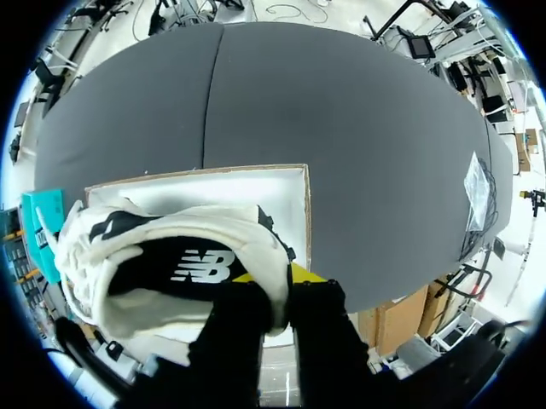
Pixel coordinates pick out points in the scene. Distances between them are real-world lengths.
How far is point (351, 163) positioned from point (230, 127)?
0.228 metres

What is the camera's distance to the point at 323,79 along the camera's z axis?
286 millimetres

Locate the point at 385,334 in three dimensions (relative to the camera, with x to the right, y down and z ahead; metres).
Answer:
(0.815, 1.011, 0.882)

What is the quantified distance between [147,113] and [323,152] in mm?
362

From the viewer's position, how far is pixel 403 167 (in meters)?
0.322

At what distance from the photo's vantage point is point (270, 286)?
87 mm

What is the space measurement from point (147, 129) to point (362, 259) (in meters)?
0.521

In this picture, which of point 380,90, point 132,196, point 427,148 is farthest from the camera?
point 427,148

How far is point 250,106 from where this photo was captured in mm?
283

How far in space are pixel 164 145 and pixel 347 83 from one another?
0.380 metres

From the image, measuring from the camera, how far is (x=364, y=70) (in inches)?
11.33

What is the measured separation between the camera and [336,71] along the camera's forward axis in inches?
11.21

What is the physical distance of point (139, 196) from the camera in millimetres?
195

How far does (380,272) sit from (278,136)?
0.375m

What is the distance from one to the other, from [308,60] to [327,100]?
0.100 metres

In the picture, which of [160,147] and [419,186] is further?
[419,186]

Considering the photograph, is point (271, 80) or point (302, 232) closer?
point (302, 232)

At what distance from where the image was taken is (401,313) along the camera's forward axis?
0.863 metres

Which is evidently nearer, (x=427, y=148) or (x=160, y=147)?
(x=160, y=147)

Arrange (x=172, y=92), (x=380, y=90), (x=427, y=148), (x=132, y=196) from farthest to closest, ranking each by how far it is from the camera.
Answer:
(x=427, y=148)
(x=380, y=90)
(x=172, y=92)
(x=132, y=196)

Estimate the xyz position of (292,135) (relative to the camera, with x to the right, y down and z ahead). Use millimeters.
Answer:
(26, -112, 296)

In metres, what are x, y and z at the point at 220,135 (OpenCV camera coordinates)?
(-0.097, -0.111, 0.285)

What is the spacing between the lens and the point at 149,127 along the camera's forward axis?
26.9cm
